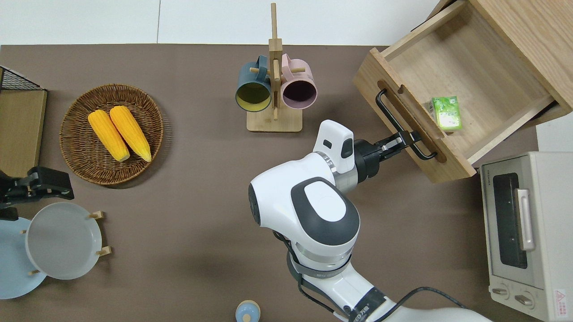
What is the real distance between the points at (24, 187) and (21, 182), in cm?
0.7
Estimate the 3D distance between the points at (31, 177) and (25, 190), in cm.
2.2
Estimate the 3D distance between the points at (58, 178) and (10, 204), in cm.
6.5
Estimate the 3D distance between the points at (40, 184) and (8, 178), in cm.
3.6
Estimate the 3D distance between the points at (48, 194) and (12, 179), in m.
0.05
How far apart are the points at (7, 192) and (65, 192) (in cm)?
8.0
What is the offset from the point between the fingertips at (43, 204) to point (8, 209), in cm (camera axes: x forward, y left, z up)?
-2.0, 4.1, -0.7
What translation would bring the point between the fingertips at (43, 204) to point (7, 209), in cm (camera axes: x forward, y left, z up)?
-2.0, 4.1, -0.6
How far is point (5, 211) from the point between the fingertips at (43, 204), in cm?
4.8
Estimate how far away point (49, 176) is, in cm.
44.5
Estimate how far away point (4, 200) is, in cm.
42.6
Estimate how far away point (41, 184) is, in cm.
43.0
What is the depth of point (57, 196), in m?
0.49
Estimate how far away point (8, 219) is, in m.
0.49
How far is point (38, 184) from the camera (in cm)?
42.6
